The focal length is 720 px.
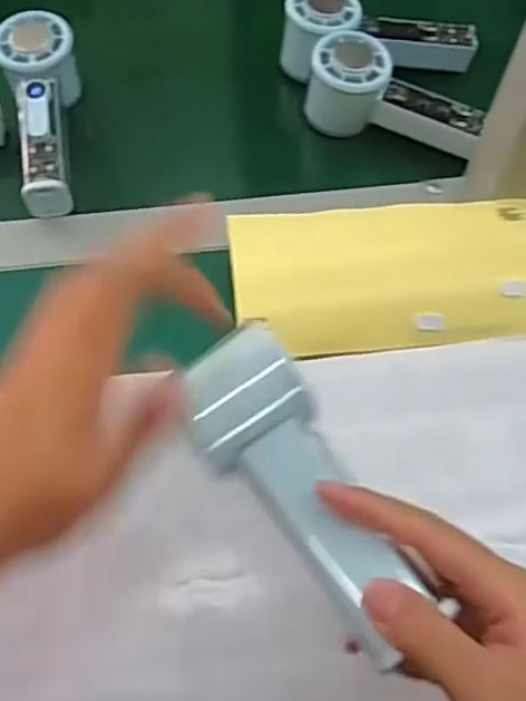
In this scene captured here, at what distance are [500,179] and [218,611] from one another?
30.5 centimetres

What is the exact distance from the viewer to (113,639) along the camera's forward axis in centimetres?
38.2

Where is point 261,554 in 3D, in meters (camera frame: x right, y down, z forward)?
(-0.001, 0.104, 0.393)

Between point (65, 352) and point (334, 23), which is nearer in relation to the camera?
point (65, 352)

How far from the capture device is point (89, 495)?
26.1 centimetres

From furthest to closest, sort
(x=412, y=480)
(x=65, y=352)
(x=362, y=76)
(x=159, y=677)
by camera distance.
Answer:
(x=362, y=76) > (x=412, y=480) > (x=159, y=677) > (x=65, y=352)

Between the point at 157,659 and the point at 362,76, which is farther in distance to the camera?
the point at 362,76

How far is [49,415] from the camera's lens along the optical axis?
256 millimetres

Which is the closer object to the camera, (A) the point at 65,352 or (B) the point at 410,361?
(A) the point at 65,352

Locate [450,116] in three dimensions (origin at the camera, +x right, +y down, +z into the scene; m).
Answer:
(0.136, -0.170, 0.503)

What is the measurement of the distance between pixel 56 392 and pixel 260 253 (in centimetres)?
21.7

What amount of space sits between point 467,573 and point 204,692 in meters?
0.156

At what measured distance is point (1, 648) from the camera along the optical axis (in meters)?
0.381

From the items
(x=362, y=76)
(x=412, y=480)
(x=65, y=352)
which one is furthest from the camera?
(x=362, y=76)

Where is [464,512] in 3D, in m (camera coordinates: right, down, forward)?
(0.111, 0.086, 0.415)

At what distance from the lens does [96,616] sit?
1.262ft

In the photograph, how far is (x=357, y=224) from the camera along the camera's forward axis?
1.518 ft

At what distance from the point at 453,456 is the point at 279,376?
14.5 cm

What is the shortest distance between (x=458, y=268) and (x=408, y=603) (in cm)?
23.1

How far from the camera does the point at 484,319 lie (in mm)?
447

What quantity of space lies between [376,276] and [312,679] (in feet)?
0.735

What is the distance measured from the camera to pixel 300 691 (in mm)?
379

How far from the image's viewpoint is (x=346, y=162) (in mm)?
577
